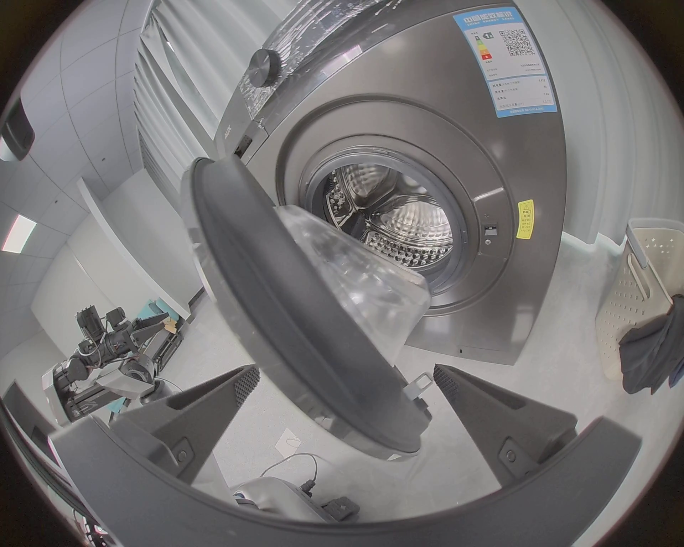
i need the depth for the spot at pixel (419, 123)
Roughly 16.0 cm from the viewpoint.
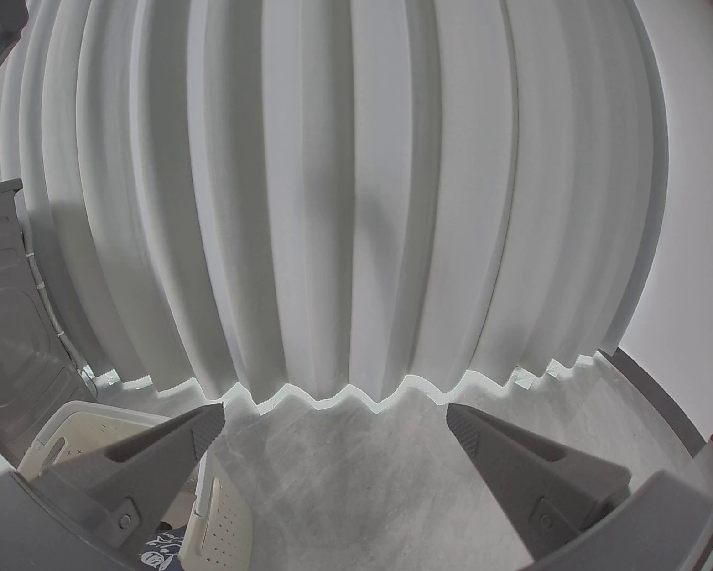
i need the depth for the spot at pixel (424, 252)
Roughly 60.0 cm from the viewpoint.
